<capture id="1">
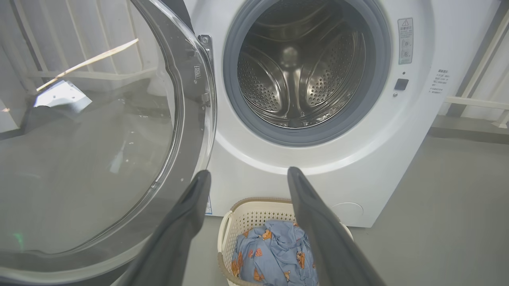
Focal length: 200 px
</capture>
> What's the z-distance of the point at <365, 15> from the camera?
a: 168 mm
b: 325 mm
b
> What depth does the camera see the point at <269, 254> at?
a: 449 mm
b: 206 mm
a
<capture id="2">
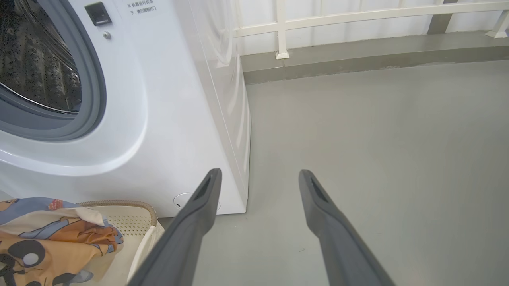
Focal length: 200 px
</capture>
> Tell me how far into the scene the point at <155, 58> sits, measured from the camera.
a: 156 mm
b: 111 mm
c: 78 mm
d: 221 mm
d
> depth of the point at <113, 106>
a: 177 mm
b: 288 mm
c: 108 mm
b
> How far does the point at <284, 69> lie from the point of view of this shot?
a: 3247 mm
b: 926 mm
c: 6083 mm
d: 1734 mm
b
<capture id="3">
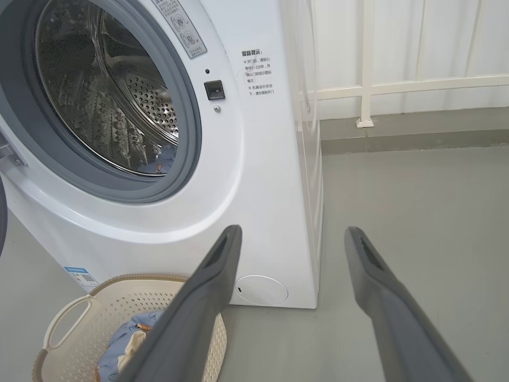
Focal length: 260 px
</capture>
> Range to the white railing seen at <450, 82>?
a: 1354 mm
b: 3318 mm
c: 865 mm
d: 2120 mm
c
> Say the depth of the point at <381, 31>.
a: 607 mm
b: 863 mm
b
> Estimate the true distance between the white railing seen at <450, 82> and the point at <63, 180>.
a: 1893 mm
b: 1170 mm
b
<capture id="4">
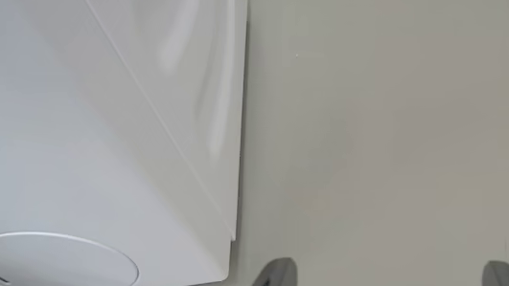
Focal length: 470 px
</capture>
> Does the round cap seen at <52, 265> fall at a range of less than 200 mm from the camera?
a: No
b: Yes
a
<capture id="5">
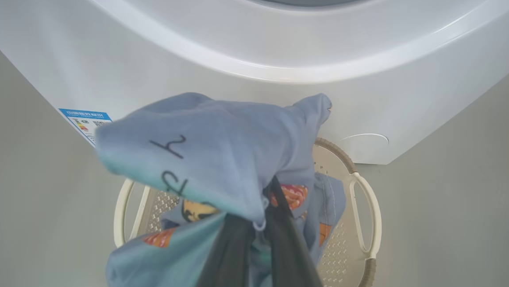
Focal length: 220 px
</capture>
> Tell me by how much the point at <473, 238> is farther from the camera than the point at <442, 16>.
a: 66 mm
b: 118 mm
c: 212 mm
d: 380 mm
c
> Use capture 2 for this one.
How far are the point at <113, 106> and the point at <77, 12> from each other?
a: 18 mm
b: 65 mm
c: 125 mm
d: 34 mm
c
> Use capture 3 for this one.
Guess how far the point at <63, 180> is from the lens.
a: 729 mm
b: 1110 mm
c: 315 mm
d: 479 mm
d
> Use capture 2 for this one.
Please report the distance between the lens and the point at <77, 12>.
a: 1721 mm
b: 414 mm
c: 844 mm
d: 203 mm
d
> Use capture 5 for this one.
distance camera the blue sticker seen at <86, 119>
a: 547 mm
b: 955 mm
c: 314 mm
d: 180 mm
c
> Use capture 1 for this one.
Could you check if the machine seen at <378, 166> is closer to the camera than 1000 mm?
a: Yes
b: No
a
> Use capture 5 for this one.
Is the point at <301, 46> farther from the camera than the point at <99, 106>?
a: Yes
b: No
b
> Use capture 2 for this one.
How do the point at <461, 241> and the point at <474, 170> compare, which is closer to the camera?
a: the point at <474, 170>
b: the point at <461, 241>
b
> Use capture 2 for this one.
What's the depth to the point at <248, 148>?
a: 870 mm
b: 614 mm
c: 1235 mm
b
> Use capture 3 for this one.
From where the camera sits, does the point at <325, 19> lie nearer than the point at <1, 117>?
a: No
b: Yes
a
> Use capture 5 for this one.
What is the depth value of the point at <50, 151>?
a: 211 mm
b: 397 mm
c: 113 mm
b
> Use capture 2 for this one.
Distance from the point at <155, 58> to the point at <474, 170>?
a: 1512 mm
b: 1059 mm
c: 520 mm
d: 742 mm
d
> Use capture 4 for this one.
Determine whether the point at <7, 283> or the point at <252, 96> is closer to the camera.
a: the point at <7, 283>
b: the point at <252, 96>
a
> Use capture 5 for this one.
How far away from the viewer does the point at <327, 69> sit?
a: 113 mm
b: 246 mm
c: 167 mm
b
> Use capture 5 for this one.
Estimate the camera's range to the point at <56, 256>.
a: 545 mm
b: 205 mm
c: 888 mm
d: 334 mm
d
